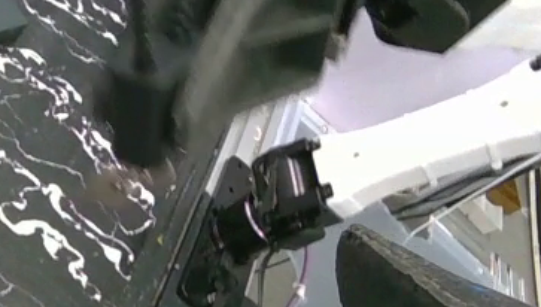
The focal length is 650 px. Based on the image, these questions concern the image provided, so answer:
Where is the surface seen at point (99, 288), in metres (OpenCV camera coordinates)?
(-0.150, 0.119, 0.550)

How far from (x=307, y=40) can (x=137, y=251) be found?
418 millimetres

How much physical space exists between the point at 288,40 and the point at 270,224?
0.396 meters

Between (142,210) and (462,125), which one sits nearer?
(462,125)

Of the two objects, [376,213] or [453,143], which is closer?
[453,143]

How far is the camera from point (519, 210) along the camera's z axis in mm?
3341

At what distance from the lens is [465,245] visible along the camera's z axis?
104.6cm

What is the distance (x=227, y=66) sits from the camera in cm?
18.3

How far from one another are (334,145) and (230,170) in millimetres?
178

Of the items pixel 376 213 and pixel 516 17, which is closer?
pixel 516 17

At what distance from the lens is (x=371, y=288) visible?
0.133m

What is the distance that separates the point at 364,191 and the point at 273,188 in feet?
0.263

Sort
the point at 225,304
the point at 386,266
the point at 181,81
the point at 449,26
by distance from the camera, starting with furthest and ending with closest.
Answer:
the point at 225,304
the point at 449,26
the point at 181,81
the point at 386,266

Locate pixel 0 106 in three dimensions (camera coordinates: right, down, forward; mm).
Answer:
(-246, -43, 559)

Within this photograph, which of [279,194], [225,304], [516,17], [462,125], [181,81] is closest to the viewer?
[181,81]

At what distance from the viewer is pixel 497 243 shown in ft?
9.803

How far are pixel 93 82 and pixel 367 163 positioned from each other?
11.39 inches

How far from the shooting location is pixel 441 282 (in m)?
0.110

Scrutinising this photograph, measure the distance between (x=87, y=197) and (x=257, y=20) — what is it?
0.432 metres

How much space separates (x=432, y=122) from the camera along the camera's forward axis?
0.563m

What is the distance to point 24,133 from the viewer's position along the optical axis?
0.565 metres

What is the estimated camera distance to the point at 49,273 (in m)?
0.521

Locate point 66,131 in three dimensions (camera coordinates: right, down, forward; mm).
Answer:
(-197, -21, 602)
